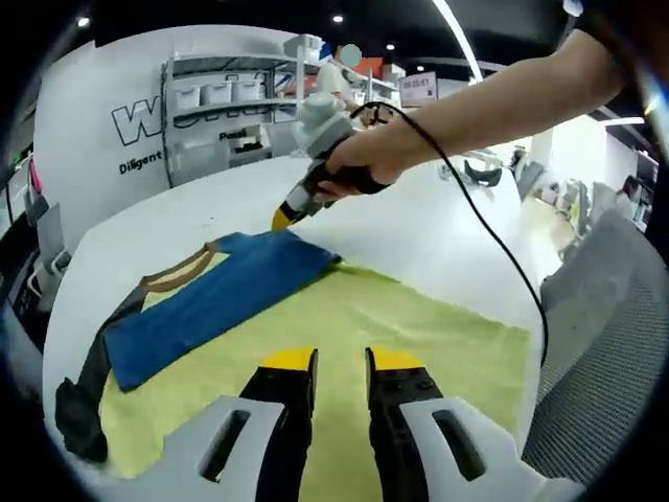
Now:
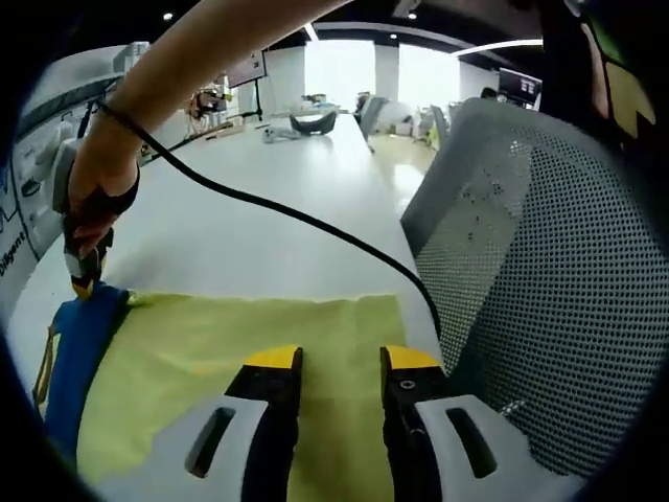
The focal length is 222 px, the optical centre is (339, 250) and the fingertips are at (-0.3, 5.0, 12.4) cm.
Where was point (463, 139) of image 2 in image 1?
[596, 241]
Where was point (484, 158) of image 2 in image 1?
[606, 264]
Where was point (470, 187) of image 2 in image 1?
[589, 282]
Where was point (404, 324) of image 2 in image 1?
[527, 356]
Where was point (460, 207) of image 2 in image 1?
[576, 297]
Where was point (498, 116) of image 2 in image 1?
[626, 235]
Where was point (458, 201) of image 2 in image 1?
[576, 291]
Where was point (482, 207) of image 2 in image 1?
[590, 300]
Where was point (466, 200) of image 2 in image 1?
[584, 291]
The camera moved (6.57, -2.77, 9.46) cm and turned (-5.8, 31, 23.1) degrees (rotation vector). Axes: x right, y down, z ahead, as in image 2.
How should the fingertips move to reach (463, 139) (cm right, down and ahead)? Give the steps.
In image 1: (596, 241)
Lens distortion: too large to triangulate
Depth: about 17.6 cm
Right of the camera: about 12.3 cm
Down from the camera: about -11.0 cm
From the fingertips = (right, down, depth) - fingertips = (12.3, -11.0, 17.6) - (-0.3, 5.0, 12.4) = (12.6, -16.0, 5.2) cm
Between the fingers? no
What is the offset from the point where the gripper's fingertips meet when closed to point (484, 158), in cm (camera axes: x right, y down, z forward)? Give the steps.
In image 1: (606, 264)
Lens distortion: too large to triangulate
Depth: about 16.4 cm
Right of the camera: about 13.7 cm
Down from the camera: about -8.7 cm
From the fingertips = (right, down, depth) - fingertips = (13.7, -8.7, 16.4) - (-0.3, 5.0, 12.4) = (14.0, -13.7, 4.0) cm
Between the fingers? no
